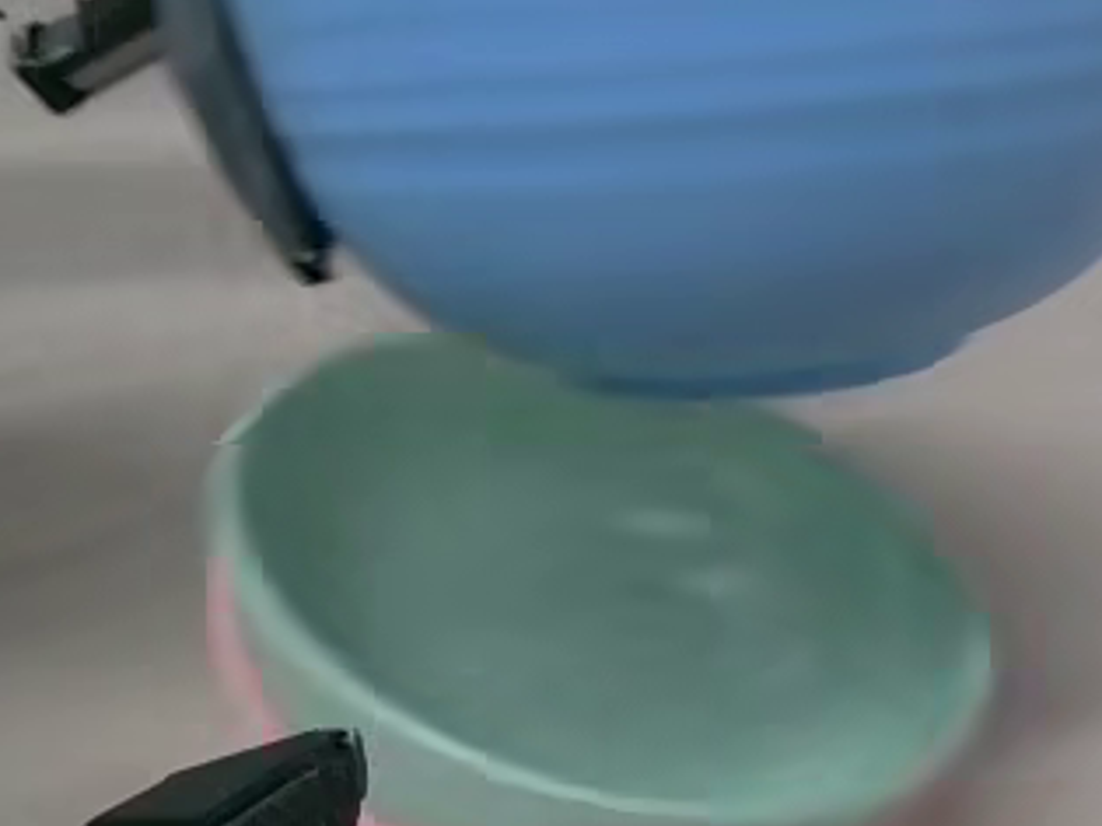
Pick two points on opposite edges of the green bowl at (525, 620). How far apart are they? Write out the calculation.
Physical size ~ 12.6 cm
Edges: (214, 551), (976, 722)
Size in the image = sqrt((976 - 214)**2 + (722 - 551)**2) = 781 px
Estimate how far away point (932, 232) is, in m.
0.162
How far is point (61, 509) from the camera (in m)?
0.342
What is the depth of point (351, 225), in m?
0.180
